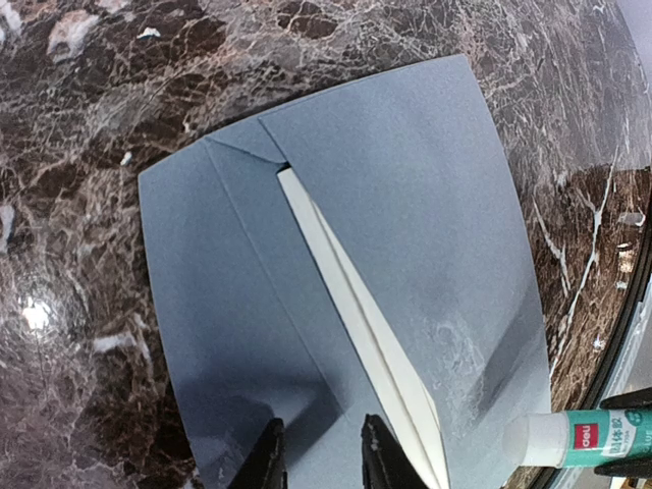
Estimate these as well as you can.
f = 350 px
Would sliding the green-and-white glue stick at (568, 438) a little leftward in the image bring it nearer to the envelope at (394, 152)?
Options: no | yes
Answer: yes
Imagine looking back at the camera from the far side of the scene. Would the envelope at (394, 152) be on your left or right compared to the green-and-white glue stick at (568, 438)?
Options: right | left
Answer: right
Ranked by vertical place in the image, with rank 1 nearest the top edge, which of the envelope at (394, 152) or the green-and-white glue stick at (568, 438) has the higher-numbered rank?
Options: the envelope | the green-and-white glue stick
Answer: the green-and-white glue stick
